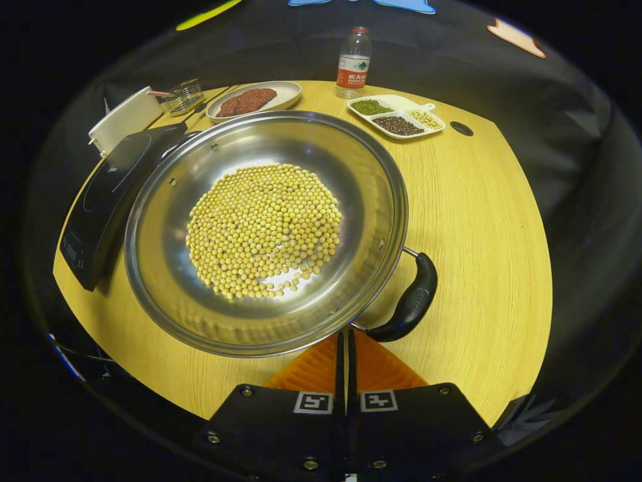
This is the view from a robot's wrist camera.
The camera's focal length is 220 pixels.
Q1. I need to know: is the table @ (481, 220) over 11 cm from the camera? Yes or no?
A1. Yes

Q2. The steel pot @ (267, 231) is how far from the camera?
A2. 20.6 cm.

Q3. depth from camera for the point at (458, 238)
A3. Somewhere near 21.6 cm.

Q4. Quick one: depth of the point at (405, 110)?
A4. Somewhere near 31.8 cm.

Q5. camera to the point at (410, 150) distance pls
A5. Roughly 28.7 cm.

Q6. Quick one: depth of the point at (222, 209)?
A6. Around 21.8 cm.

Q7. At what distance from the camera does the point at (486, 384) appear?
A7. Somewhere near 13.1 cm.

Q8. What's the depth to the point at (252, 167)?
A8. Somewhere near 23.9 cm.

